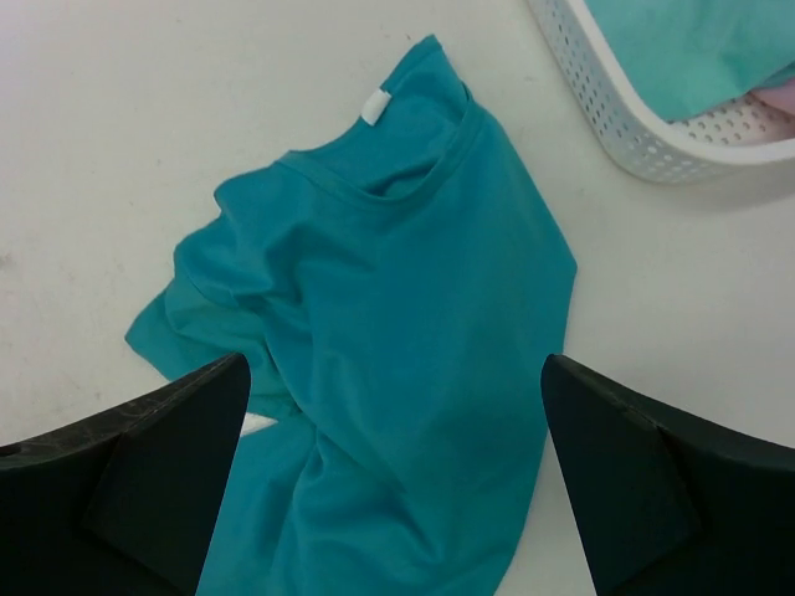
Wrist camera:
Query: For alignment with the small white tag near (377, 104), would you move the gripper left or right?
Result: left
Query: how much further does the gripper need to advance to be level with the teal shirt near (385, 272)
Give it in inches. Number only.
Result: 5.9
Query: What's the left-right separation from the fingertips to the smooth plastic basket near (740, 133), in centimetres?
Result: 26.3 right
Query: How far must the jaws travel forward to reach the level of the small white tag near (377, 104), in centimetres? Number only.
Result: 25.4
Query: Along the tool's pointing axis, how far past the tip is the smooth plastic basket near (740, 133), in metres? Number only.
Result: 0.247
